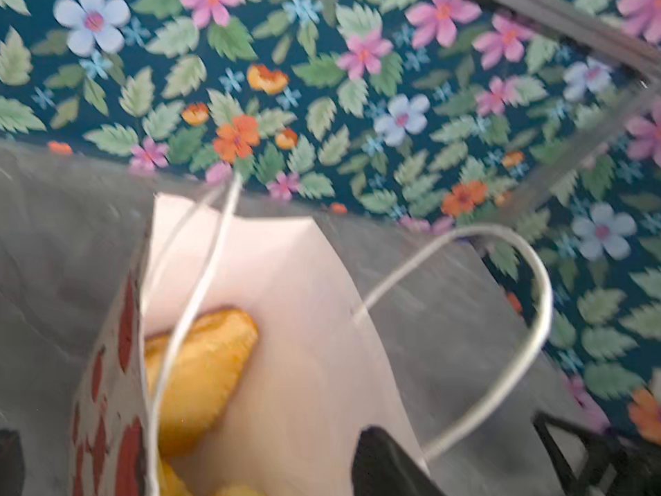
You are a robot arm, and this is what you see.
Operator: In this picture, how far from the camera is point 420,323 (metres)? Reply in plain English.
Robot: 0.798 m from the camera.
Operator: Please tell me the depth of point 203,3 as seen from the camera. I need it in metres. Reply in plain English.
Robot: Its depth is about 0.529 m.
Operator: How far does point 649,134 sit from point 604,40 (metres)? Reply in plain English.
Robot: I'd say 0.185 m.
Operator: For this image, determine the depth of point 610,197. I need it in metres. Reply in plain English.
Robot: Somewhere near 0.934 m.
Operator: what depth is point 302,215 at
I need it in metres. Reply in plain English.
Robot: Roughly 0.805 m from the viewpoint.
